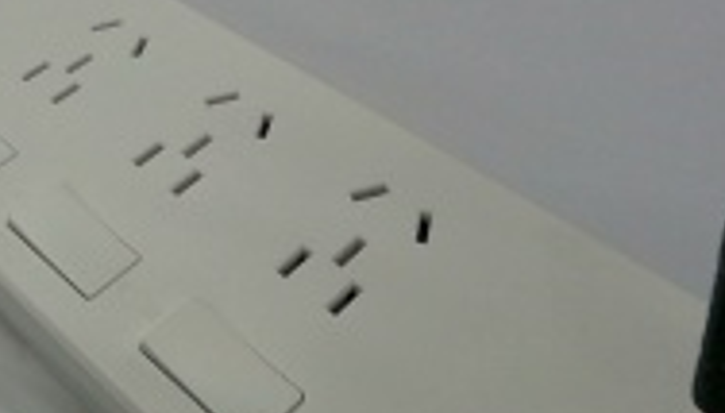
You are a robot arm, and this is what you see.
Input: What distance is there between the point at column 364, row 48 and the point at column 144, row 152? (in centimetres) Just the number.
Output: 8.5
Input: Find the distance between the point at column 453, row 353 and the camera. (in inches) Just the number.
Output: 5.9
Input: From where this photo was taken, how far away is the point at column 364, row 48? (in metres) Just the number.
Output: 0.240
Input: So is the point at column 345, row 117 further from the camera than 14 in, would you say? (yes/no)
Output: no
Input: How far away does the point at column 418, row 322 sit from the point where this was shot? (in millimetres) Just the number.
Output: 154
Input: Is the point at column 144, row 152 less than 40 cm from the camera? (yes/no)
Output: yes
